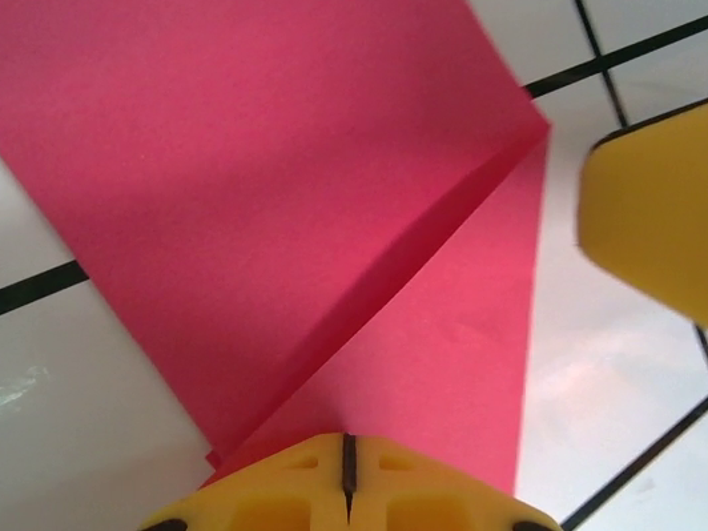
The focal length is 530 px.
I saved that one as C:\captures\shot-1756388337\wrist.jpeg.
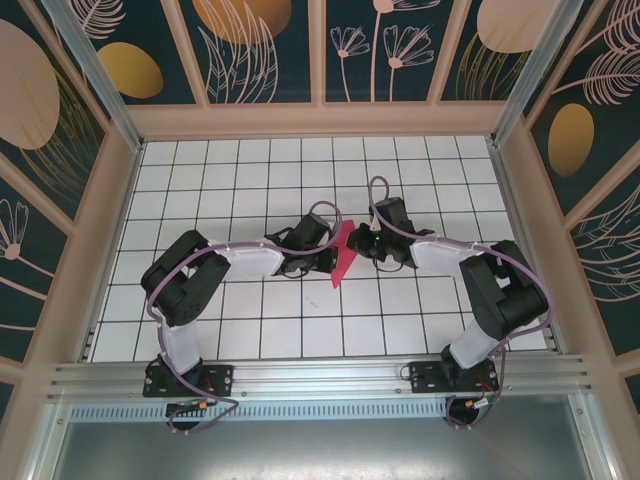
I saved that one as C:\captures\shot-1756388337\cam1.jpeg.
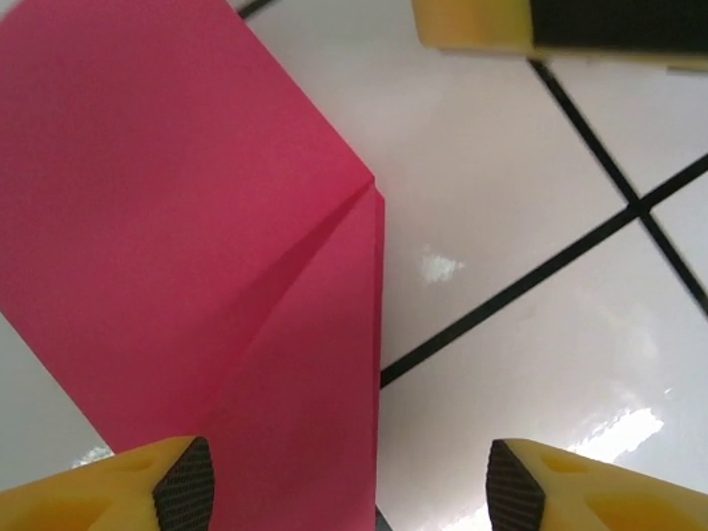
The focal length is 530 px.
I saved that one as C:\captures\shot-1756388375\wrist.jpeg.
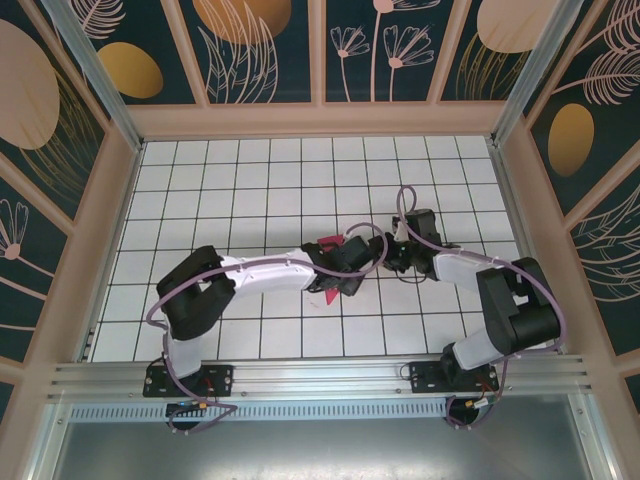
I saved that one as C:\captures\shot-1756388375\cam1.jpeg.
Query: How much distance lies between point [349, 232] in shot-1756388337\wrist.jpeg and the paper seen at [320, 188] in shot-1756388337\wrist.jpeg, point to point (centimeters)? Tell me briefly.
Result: It comes to 1 cm.
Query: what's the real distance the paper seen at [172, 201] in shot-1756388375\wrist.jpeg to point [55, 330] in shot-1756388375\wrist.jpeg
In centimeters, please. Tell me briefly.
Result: Somewhere around 5 cm.
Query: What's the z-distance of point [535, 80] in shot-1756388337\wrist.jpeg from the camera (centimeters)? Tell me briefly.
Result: It's roughly 13 cm from the lens.
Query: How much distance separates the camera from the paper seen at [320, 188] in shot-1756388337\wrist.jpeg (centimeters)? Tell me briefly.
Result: Roughly 11 cm from the viewpoint.
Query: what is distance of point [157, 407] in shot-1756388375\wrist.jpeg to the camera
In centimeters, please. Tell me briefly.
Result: Maybe 13 cm.
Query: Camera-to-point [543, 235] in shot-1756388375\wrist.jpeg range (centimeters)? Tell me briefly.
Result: 14 cm, roughly.
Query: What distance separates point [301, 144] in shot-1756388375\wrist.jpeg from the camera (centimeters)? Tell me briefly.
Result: The depth is 14 cm.
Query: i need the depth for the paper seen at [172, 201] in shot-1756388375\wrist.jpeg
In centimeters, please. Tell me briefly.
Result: 14 cm.
